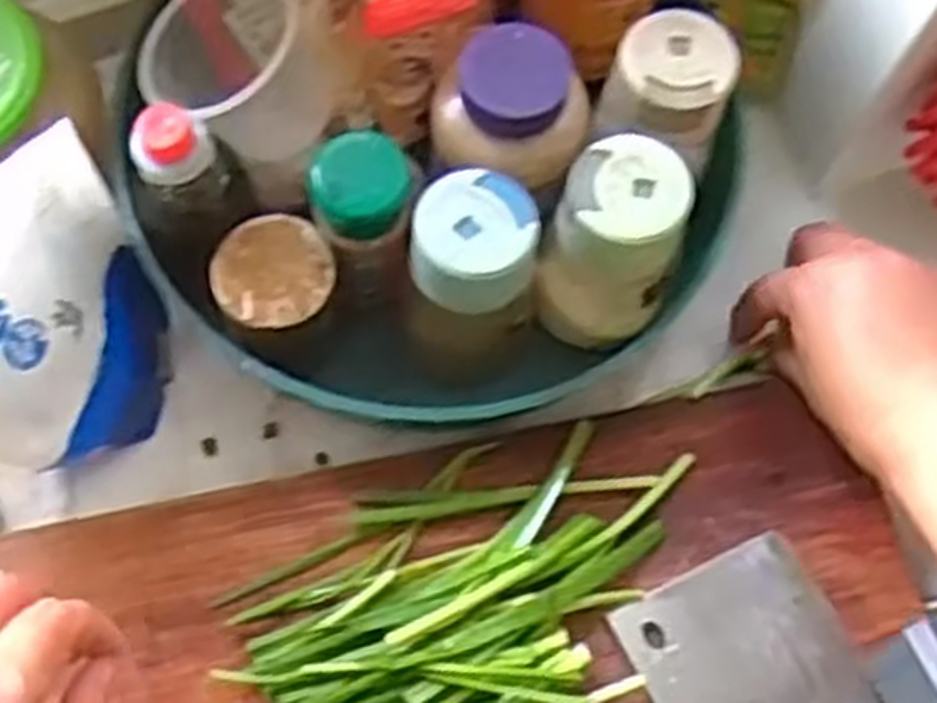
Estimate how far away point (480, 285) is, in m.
0.499
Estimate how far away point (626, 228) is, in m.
0.506
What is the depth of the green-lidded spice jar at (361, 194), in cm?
54.4
